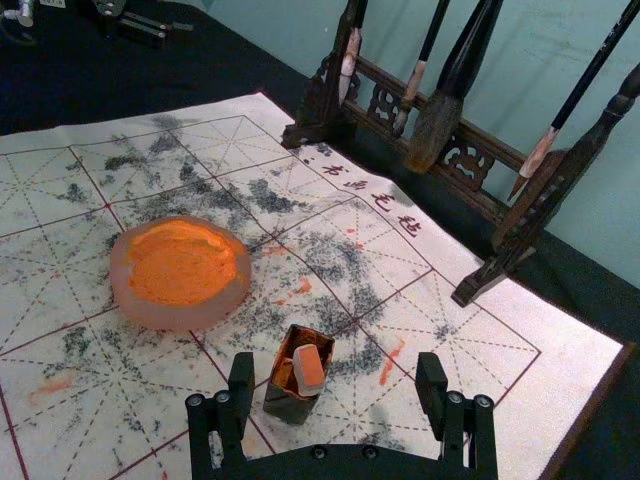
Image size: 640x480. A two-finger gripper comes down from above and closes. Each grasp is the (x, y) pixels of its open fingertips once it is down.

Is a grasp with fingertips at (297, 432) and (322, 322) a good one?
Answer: Yes

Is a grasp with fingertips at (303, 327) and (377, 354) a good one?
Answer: No

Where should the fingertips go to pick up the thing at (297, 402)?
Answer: [[257, 352], [346, 384]]

